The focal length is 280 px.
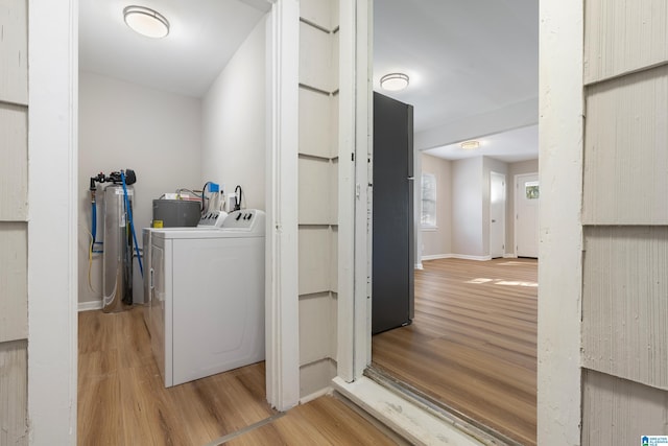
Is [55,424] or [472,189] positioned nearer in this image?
[55,424]

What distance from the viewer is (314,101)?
139cm

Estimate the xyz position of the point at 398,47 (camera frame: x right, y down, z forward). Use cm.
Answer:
(62, -168, 273)

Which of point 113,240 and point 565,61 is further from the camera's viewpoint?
point 113,240

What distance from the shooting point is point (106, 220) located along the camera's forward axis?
2.82 meters

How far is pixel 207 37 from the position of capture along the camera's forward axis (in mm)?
2369

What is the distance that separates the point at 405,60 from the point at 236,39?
1.67m

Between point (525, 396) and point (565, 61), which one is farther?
point (525, 396)

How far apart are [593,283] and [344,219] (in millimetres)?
887

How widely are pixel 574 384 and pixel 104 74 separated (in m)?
4.20

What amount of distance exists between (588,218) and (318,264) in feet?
3.34

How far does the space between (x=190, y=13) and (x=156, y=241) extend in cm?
170

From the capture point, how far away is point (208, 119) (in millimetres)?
3287

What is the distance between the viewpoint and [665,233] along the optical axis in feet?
1.93

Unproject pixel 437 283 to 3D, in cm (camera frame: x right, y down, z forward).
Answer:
(143, 83, 390)

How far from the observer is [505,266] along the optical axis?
5535mm

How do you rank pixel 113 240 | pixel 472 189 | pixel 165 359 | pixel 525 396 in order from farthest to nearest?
pixel 472 189
pixel 113 240
pixel 165 359
pixel 525 396

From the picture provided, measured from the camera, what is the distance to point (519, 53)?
283cm

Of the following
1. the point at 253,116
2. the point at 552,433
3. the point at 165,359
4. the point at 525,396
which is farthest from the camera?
the point at 253,116

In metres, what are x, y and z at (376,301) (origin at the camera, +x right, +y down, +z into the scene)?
(0.31, 0.57, 2.05)

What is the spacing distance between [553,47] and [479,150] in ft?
20.4

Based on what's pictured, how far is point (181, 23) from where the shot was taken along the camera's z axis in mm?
2188

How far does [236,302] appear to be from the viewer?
5.57ft
